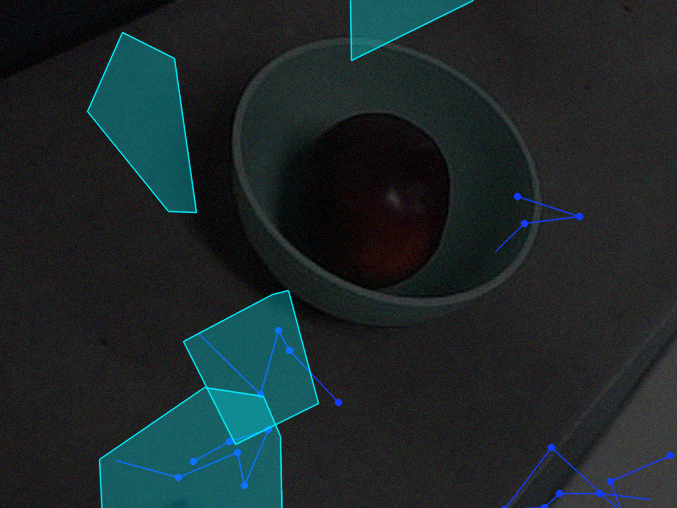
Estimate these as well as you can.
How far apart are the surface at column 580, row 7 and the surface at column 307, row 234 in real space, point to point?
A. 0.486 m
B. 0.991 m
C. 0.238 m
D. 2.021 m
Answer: C
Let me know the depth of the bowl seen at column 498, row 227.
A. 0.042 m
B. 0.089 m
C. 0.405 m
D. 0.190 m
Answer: C
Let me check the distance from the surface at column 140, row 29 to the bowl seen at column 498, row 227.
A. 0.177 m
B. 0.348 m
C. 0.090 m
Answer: A
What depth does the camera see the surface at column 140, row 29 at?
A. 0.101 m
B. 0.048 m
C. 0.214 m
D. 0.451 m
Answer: D
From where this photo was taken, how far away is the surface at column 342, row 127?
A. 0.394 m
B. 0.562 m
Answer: A
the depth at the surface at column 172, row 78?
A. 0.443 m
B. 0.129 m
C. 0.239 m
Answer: A
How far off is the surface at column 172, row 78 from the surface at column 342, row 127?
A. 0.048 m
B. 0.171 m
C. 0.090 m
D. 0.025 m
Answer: C
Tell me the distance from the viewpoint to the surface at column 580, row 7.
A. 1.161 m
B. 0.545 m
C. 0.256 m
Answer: B
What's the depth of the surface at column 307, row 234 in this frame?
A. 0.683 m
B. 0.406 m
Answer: B
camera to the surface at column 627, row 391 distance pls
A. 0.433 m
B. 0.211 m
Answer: A
